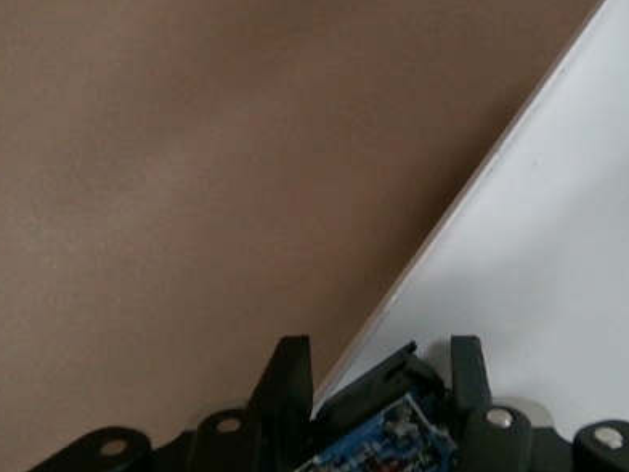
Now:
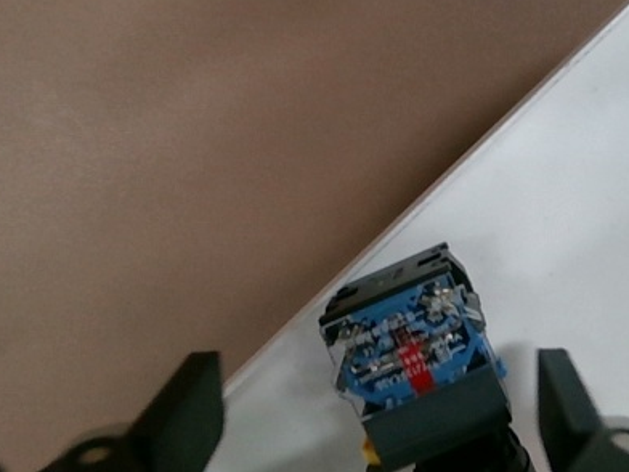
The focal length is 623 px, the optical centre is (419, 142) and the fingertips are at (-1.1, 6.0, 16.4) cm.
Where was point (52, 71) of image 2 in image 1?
[25, 194]
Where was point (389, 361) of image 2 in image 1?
out of view
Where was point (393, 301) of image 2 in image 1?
[359, 432]
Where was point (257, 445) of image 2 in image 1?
out of view
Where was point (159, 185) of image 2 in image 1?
[152, 286]
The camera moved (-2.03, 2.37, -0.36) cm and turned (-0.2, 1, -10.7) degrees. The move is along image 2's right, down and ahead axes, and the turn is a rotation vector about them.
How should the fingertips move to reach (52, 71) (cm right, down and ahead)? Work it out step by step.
Match in image 1: (25, 194)
Lens distortion: small
Corrected for the turn = (25, 194) rotated by (0.2, -1, 10.7) degrees = (7, 116)
Parallax in x = 7 - 52 = -45 px
Pixels from centre = 7 - 419 = -412 px
Depth = (focal length * move right - pixels from centre * move ahead) / parallax = (623 * (-2.03) - (-412) * (-0.36)) / (-45) = (-1264.69 - 148.32) / (-45) = -1413.01 / (-45) = 31.4 cm
Right of the camera ≈ -18.7 cm
Down from the camera ≈ -3.6 cm
Offset = (right, down, depth) - fingertips = (-18.7, -3.6, 31.4) - (-1.1, 6.0, 16.4) = (-17.6, -9.6, 15.0) cm
Between the fingers? no
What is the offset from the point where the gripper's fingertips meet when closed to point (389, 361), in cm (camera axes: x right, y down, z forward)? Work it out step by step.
Match in image 1: out of view, so can't triangulate
Estimated depth ≈ 14.0 cm
Right of the camera = (x - centre x) * depth / focal length = (389 - 419) * 14.0 / 623 = -0.7 cm
Down from the camera = (y - centre y) * depth / focal length = (361 - 142) * 14.0 / 623 = 4.9 cm
Offset = (right, down, depth) - fingertips = (-0.7, 4.9, 14.0) - (-1.1, 6.0, 16.4) = (0.4, -1.1, -2.4) cm
Between the fingers? maybe
